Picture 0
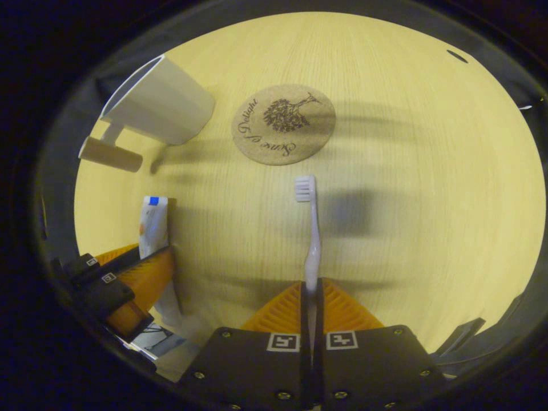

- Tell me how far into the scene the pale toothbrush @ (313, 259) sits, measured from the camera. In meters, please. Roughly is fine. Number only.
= 0.14
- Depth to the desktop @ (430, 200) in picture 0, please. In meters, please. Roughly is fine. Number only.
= 0.12
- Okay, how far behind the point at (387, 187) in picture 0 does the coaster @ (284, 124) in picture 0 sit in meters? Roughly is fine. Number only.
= 0.02
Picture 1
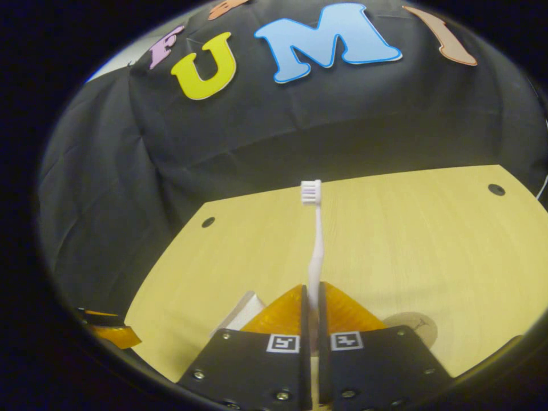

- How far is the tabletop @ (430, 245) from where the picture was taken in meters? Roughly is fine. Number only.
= 0.22
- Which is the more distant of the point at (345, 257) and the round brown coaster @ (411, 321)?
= point at (345, 257)
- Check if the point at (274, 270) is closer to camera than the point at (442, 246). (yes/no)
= No
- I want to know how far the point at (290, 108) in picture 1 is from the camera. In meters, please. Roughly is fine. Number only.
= 0.49
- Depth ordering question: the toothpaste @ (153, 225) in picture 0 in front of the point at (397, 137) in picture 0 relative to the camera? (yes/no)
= No
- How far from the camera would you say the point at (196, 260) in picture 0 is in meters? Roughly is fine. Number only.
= 0.17
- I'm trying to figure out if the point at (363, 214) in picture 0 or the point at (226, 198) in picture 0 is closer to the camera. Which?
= point at (363, 214) in picture 0
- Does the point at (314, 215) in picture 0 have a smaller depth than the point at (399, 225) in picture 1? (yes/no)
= Yes
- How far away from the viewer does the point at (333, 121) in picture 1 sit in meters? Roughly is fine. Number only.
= 0.47
